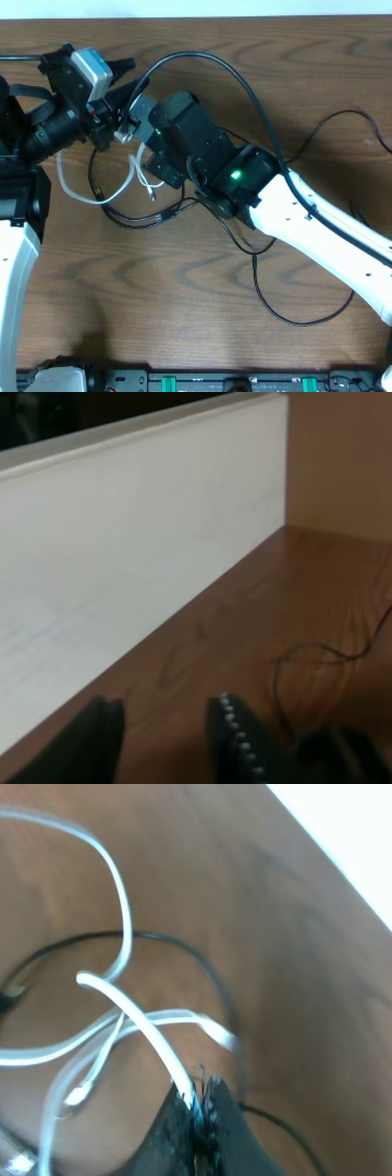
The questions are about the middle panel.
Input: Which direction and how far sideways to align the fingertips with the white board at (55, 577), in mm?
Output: 159 mm left
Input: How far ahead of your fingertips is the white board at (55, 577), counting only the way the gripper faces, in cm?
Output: 39.5 cm
